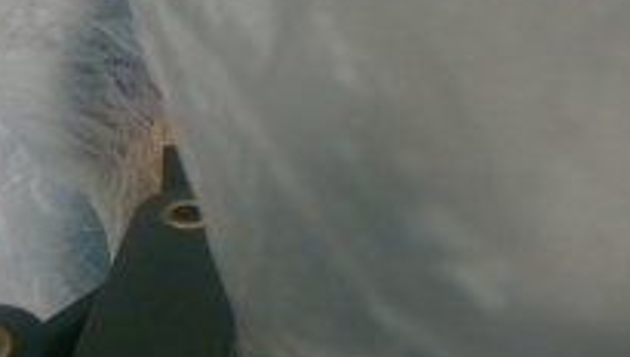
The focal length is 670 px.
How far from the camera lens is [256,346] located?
69mm

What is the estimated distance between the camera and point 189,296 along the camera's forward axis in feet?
0.215

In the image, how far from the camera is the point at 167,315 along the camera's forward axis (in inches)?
2.47

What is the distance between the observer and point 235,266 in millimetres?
71

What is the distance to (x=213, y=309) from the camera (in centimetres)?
6.4

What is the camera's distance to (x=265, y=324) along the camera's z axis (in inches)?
2.70
